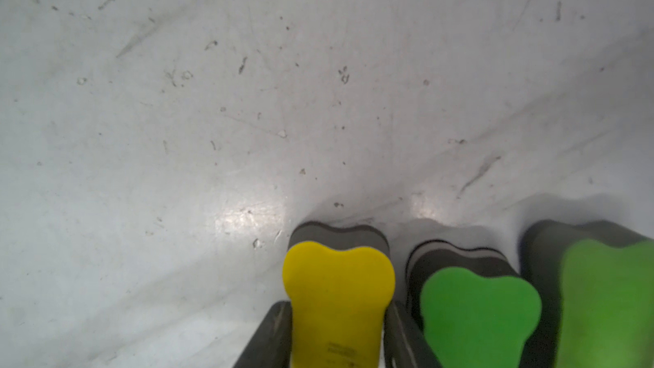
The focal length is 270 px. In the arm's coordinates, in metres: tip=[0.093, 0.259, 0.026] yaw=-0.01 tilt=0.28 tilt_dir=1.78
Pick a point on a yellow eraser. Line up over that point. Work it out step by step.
Yellow eraser: at (337, 284)
Where the gripper would land: (339, 317)
Error right in the picture ≈ 0.000 m
Error up in the picture ≈ 0.016 m
Picture right, in the arm's axes = (cos(yaw), sin(yaw)) = (cos(-0.01), sin(-0.01)) = (1.000, -0.010)
Picture up, in the arm's axes = (-sin(yaw), cos(yaw)) = (0.010, 1.000)
Move = error right × picture right + error up × picture up = 0.000 × (1.000, -0.010) + 0.016 × (0.010, 1.000) = (0.000, 0.016) m
Target = tip + move = (0.093, 0.259) + (0.000, 0.016) = (0.093, 0.275) m
Length of the move = √(0.000² + 0.016²) = 0.016 m
Lined up already (within 0.02 m)? 0.016 < 0.02, so yes
